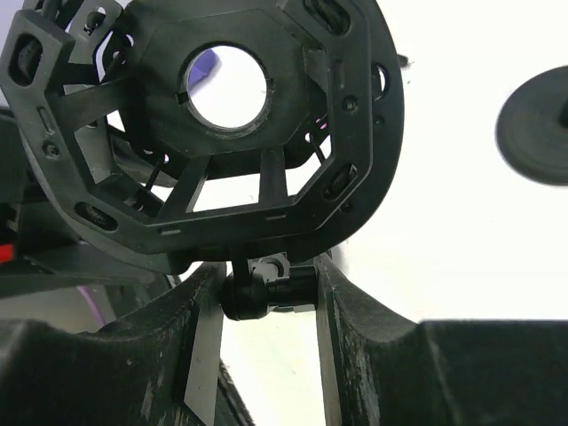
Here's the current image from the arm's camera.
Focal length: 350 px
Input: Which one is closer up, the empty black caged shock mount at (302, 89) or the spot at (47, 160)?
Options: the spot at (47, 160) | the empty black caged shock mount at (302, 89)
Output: the spot at (47, 160)
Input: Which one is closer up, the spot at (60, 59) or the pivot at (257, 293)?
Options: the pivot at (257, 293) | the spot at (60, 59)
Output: the spot at (60, 59)
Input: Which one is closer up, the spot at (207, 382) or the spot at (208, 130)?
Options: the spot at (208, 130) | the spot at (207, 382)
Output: the spot at (207, 382)
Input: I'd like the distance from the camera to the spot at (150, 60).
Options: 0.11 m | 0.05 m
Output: 0.11 m
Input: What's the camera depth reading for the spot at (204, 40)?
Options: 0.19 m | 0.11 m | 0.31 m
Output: 0.11 m
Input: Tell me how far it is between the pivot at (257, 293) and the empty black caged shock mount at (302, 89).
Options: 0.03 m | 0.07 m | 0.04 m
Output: 0.07 m
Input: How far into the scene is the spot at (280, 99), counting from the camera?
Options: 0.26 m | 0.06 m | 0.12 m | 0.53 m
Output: 0.12 m
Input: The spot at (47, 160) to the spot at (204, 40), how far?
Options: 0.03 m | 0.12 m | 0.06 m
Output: 0.06 m
